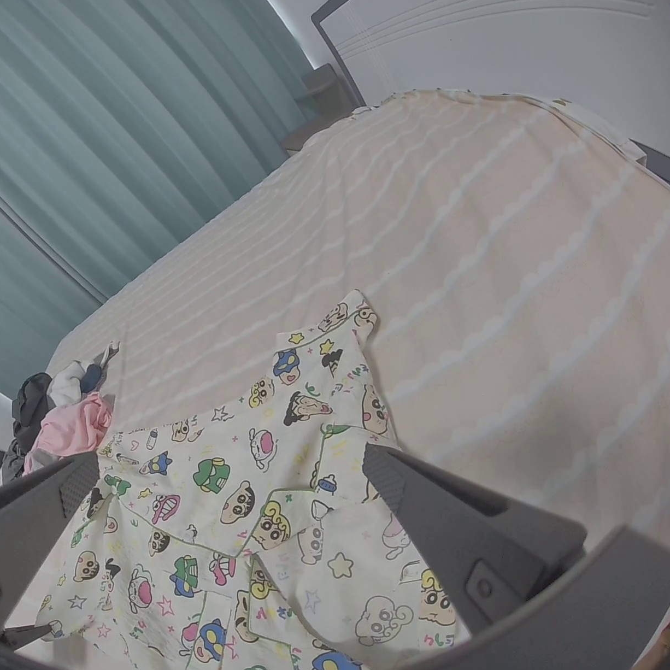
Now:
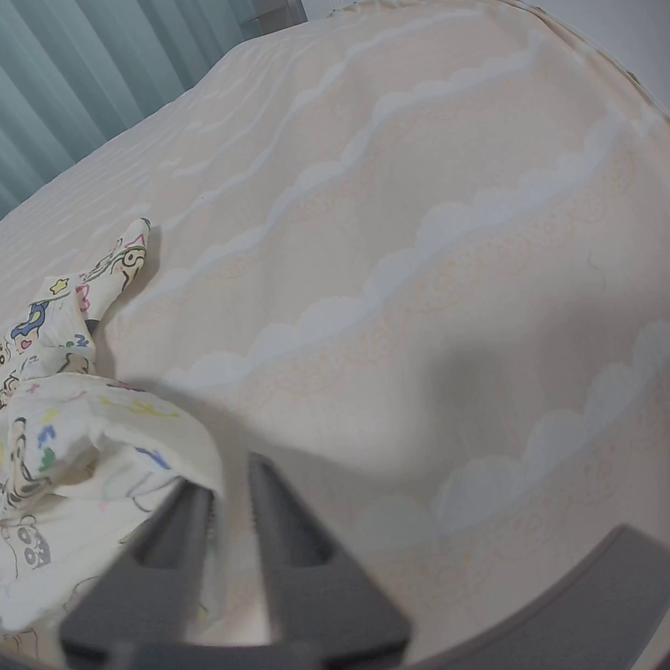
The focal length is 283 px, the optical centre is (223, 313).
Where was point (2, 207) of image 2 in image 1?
[111, 284]
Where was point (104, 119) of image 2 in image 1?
[195, 198]
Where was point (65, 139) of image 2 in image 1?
[164, 220]
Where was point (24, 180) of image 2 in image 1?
[130, 258]
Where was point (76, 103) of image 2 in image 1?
[171, 187]
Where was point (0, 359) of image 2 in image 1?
[261, 393]
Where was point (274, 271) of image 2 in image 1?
[460, 310]
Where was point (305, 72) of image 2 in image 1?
[433, 190]
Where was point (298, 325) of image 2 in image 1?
[480, 331]
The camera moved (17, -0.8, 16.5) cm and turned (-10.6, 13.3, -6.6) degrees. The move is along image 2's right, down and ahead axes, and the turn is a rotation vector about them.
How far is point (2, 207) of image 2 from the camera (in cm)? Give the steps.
Match in image 1: (111, 284)
Lens distortion: too large to triangulate
Depth by eye ≈ 122.0 cm
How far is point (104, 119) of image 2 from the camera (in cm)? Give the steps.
Match in image 1: (195, 198)
Lens distortion: too large to triangulate
Depth by eye ≈ 106.1 cm
